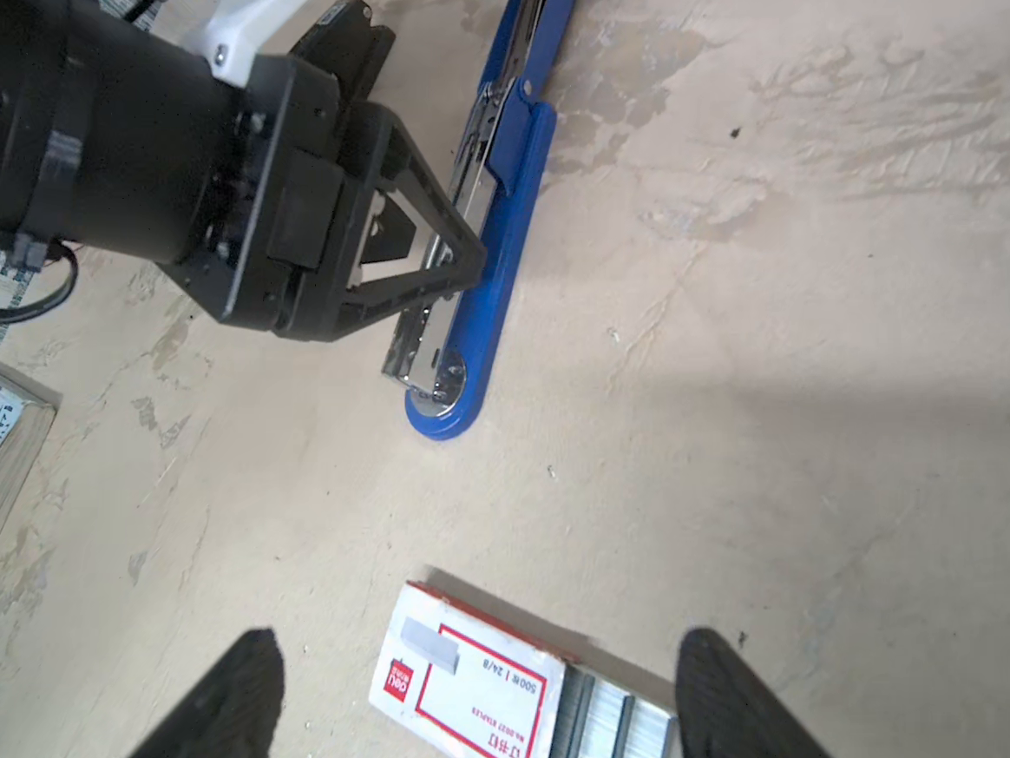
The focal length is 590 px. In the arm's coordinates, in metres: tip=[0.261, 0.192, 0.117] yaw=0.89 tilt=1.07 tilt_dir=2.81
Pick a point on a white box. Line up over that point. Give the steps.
White box: at (476, 701)
Spot straight below the gripper: (662, 674)
Error right in the picture ≈ -0.057 m
Error up in the picture ≈ -0.006 m
Picture right, in the arm's axes = (cos(yaw), sin(yaw)) = (cos(0.89), sin(0.89)) = (0.629, 0.777)
Picture up, in the arm's axes = (-sin(yaw), cos(yaw)) = (-0.777, 0.629)
Move = error right × picture right + error up × picture up = -0.057 × (0.629, 0.777) + (-0.006) × (-0.777, 0.629) = (-0.031, -0.048) m
New position = tip + move = (0.261, 0.192) + (-0.031, -0.048) = (0.230, 0.144) m
Distance to move = √((-0.031)² + (-0.048)²) = 0.057 m
Lined up already (within 0.02 m)? 0.057 ≥ 0.02, so no
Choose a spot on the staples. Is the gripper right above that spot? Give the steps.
Staples: at (611, 745)
Spot straight below the gripper: (662, 674)
Error right in the picture ≈ -0.016 m
Error up in the picture ≈ -0.017 m
Picture right, in the arm's axes = (cos(yaw), sin(yaw)) = (cos(0.89), sin(0.89)) = (0.629, 0.777)
Picture up, in the arm's axes = (-sin(yaw), cos(yaw)) = (-0.777, 0.629)
Move = error right × picture right + error up × picture up = -0.016 × (0.629, 0.777) + (-0.017) × (-0.777, 0.629) = (0.003, -0.023) m
New position = tip + move = (0.261, 0.192) + (0.003, -0.023) = (0.264, 0.169) m
Distance to move = √(0.003² + (-0.023)²) = 0.023 m
Lined up (within 0.02 m)? 0.023 ≥ 0.02, so no
